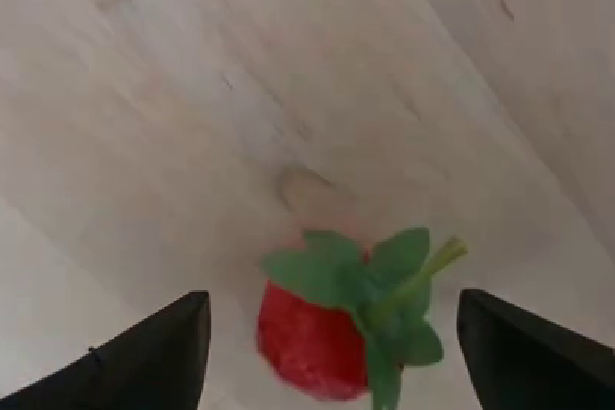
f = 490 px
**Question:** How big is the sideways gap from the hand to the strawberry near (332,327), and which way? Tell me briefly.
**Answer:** It's 2 millimeters left.

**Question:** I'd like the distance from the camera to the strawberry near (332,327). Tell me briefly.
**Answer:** Its depth is about 90 millimeters.

